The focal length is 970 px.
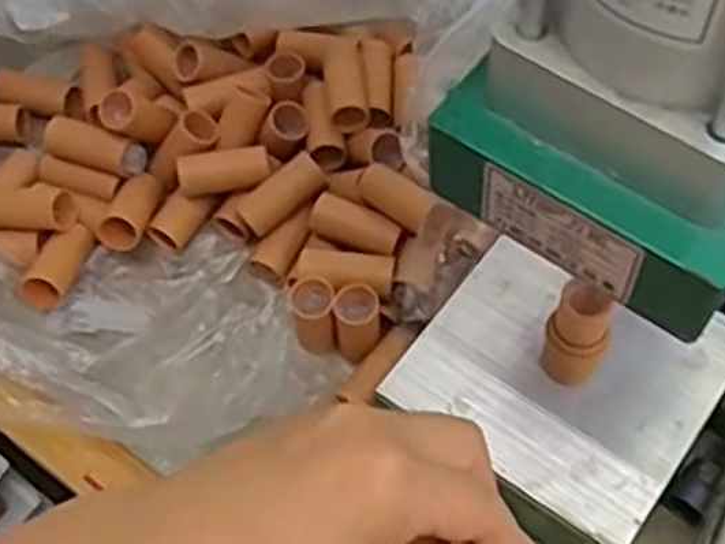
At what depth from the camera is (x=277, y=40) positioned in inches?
20.95

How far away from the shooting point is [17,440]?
427 mm

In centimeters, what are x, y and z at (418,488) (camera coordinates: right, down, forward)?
(1.6, 6.3, 28.3)

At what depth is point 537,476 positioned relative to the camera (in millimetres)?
392

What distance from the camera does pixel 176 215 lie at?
506 mm

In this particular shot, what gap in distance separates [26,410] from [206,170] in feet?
0.480

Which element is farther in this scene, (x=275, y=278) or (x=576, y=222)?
(x=275, y=278)

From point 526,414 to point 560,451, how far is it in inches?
0.84

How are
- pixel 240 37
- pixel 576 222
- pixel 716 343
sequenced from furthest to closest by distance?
1. pixel 240 37
2. pixel 716 343
3. pixel 576 222

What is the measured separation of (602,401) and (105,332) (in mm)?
246

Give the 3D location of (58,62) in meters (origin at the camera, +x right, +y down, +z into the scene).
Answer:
(-0.179, -0.124, 0.580)

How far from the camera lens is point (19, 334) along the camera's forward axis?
0.452 m

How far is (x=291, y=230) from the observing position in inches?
19.39

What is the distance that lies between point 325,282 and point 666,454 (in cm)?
16.9

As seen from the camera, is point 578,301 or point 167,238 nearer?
point 578,301

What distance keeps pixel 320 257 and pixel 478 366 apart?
0.096m

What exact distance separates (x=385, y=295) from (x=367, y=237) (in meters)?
0.034

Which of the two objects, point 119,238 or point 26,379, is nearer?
point 26,379

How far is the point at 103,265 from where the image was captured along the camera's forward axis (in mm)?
509

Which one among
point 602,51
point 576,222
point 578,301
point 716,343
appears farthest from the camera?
point 716,343

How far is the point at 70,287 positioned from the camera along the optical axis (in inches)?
19.16

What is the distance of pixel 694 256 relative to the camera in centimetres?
24.1

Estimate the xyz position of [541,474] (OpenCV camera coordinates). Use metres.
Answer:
(0.073, 0.083, 0.392)
